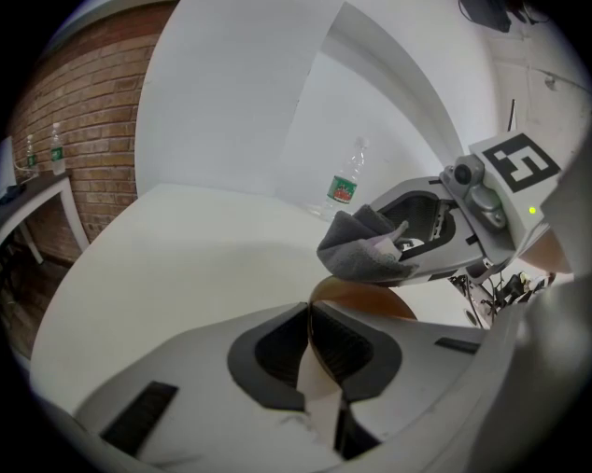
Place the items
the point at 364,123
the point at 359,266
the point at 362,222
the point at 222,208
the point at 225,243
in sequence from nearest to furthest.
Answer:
the point at 359,266, the point at 362,222, the point at 225,243, the point at 222,208, the point at 364,123

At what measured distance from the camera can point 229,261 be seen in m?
0.171

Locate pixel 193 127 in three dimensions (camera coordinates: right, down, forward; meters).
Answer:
(-0.238, -0.250, 0.234)

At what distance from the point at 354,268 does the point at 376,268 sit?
18 mm

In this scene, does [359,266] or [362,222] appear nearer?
[359,266]

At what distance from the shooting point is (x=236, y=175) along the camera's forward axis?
0.338 meters

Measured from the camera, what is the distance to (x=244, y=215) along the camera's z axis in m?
0.274

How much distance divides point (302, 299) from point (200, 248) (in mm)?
148

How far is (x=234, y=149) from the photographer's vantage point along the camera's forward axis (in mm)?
297

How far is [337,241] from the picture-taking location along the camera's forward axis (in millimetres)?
125

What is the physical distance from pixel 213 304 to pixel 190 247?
0.299 feet

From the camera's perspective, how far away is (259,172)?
0.349 m

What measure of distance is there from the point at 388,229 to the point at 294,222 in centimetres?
22.3

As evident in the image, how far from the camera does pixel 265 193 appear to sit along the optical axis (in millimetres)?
391

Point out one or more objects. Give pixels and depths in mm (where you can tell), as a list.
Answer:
- clear water bottle [345, 186]
- cloth [360, 252]: 93 mm

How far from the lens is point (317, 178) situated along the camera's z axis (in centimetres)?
57.6

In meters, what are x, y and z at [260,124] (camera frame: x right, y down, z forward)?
(-0.088, -0.266, 0.277)

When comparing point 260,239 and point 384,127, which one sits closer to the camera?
point 260,239
